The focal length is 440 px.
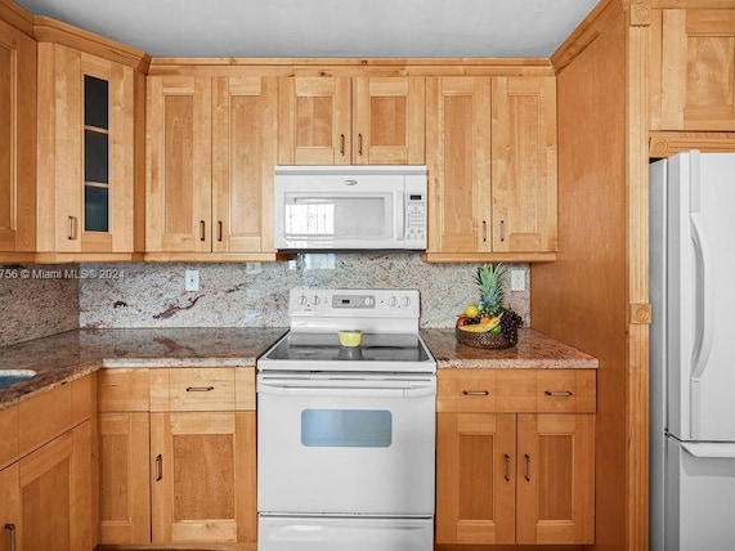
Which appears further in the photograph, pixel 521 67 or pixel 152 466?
pixel 521 67

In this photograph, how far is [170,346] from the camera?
2.09m

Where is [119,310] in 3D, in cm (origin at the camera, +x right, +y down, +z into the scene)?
(-144, 21, 257)

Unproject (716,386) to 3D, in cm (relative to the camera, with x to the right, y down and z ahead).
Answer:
(117, 37, 147)

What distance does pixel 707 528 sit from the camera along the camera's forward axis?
149cm

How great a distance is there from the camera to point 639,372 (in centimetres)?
161

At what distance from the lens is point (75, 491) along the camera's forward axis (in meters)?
1.69

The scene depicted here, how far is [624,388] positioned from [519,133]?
1291 millimetres

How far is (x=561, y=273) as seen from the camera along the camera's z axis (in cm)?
218

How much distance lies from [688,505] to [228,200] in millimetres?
2257

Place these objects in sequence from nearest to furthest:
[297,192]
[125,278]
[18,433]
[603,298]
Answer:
1. [18,433]
2. [603,298]
3. [297,192]
4. [125,278]

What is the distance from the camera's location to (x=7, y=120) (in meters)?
1.75

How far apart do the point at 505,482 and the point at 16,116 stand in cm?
251

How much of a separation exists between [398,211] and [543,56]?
107cm

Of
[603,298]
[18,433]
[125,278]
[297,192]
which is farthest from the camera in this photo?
[125,278]

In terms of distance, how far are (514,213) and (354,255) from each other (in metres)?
0.90

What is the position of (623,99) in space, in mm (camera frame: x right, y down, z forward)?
(951, -652, 1633)

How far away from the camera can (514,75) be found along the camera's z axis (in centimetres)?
221

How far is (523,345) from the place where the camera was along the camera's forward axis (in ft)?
7.03

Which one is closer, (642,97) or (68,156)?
(642,97)

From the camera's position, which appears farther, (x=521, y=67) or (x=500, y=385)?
(x=521, y=67)

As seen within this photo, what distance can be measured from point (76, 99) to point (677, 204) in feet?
8.02

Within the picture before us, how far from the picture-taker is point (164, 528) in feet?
6.10
